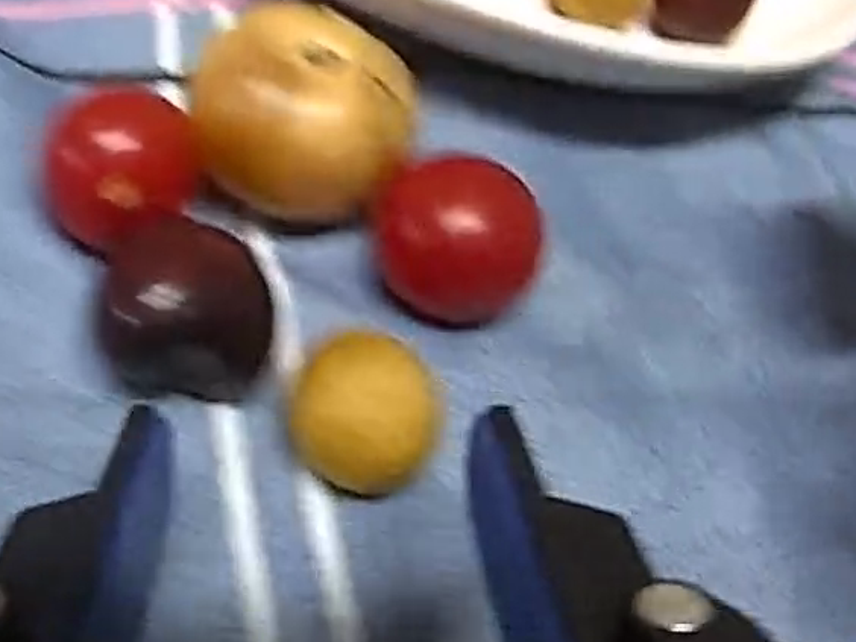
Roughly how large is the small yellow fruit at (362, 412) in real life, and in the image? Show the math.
Actual size ≈ 2.6 cm
Endpoints: (305, 355), (421, 471)
Apparent size = sqrt((421 - 305)^2 + (471 - 355)^2) = 164 px
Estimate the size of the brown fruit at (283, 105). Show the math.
Actual size ≈ 4.2 cm
Endpoints: (199, 60), (396, 167)
Apparent size = sqrt((396 - 199)^2 + (167 - 60)^2) = 224 px
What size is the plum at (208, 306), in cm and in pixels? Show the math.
Actual size ≈ 2.9 cm
Endpoints: (97, 300), (276, 311)
Apparent size = sqrt((276 - 97)^2 + (311 - 300)^2) = 179 px
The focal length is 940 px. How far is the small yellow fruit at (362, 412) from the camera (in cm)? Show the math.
Depth = focal length * actual size / apparent size = 940 * 2.6 / 164 = 14.9 cm
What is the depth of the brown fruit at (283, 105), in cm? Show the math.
Depth = focal length * actual size / apparent size = 940 * 4.2 / 224 = 17.6 cm
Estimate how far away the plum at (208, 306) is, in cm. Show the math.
Depth = focal length * actual size / apparent size = 940 * 2.9 / 179 = 15.2 cm
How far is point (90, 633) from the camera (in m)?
0.077
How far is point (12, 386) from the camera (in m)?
0.150
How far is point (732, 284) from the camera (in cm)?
19.7
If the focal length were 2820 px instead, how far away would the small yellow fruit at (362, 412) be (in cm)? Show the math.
Depth = focal length * actual size / apparent size = 2820 * 2.6 / 164 = 44.7 cm
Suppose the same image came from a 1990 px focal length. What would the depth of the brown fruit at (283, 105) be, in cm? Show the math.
Depth = focal length * actual size / apparent size = 1990 * 4.2 / 224 = 37.3 cm
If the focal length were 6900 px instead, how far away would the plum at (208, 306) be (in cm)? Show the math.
Depth = focal length * actual size / apparent size = 6900 * 2.9 / 179 = 111.8 cm
